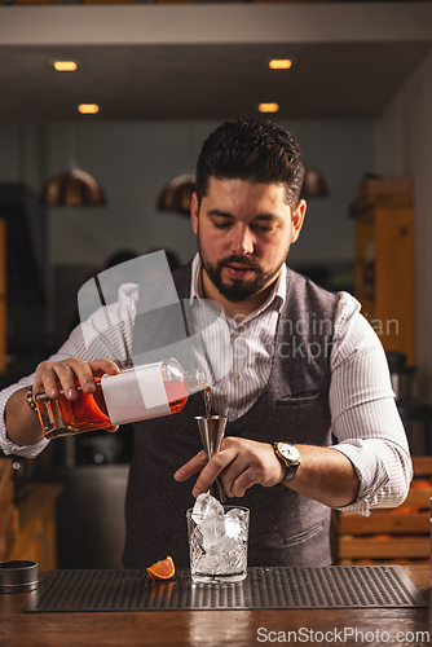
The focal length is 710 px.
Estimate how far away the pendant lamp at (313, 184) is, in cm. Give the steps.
Opposite edges: (306, 164), (306, 199)
Physical size: about 21.5 cm
Size in the image = 199 - 164 = 35 px
Distance = focal length * physical size / size in the image = 710 * 21.5 / 35 = 436.1 cm
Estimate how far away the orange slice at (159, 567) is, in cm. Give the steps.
Opposite edges: (149, 576), (174, 564)
Physical size: about 4.7 cm
Size in the image = sqrt((174 - 149)^2 + (576 - 564)^2) = 28 px
Distance = focal length * physical size / size in the image = 710 * 4.7 / 28 = 119.2 cm
